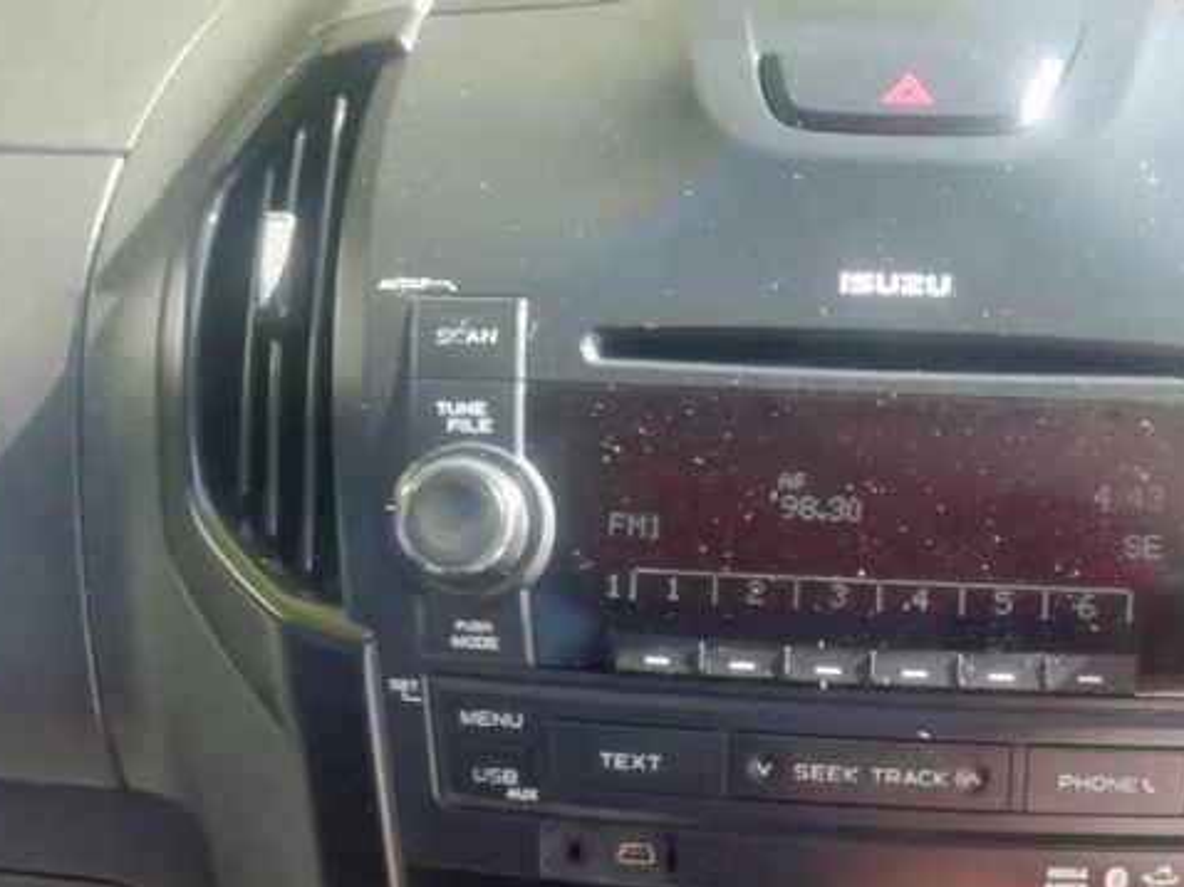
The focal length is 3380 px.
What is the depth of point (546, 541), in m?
0.69
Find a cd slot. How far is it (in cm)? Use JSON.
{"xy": [890, 350], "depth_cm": 68.6}
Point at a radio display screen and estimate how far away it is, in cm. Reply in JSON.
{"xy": [888, 524], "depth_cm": 68.8}
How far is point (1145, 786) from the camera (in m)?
0.69
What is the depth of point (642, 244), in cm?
68.8
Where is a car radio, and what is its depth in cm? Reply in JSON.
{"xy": [890, 521], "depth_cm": 68.8}
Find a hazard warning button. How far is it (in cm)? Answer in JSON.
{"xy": [915, 87], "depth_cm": 69.3}
